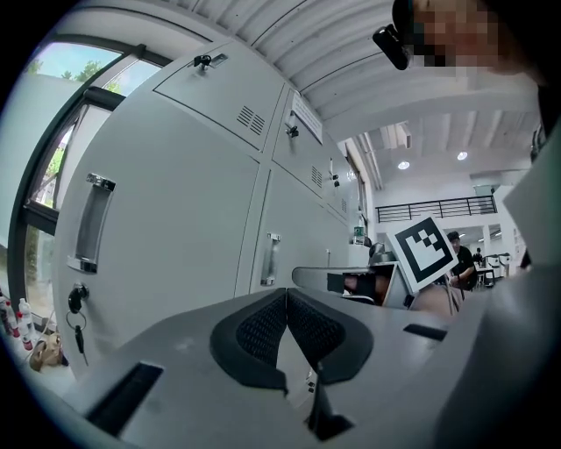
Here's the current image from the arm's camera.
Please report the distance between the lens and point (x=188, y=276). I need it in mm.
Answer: 156
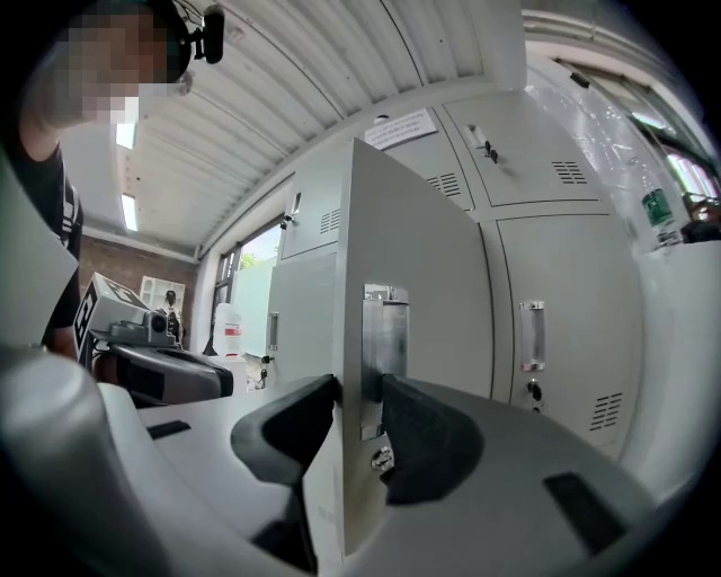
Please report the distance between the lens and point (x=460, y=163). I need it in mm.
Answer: 282
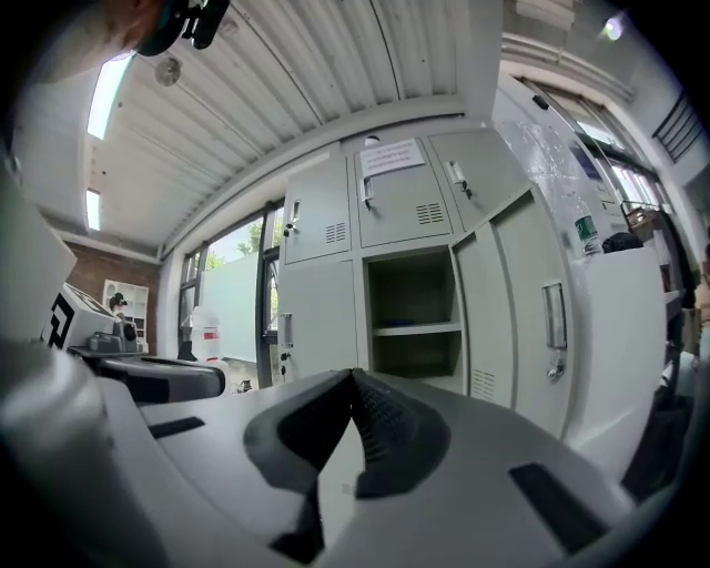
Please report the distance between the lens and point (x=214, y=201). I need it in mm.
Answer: 1641
